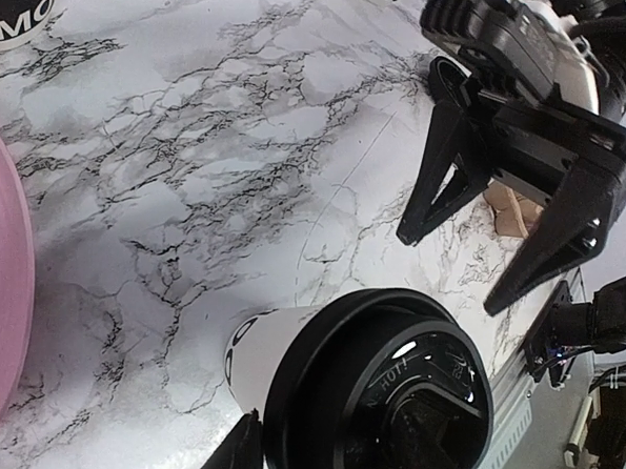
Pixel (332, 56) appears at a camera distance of 29.1 cm.
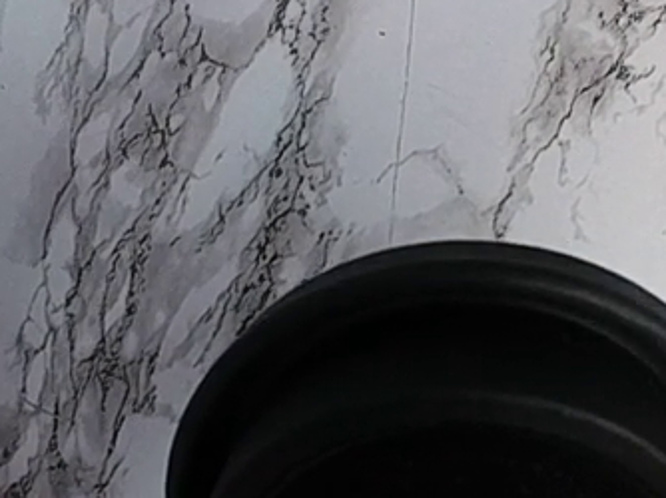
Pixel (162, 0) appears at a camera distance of 25.1 cm.
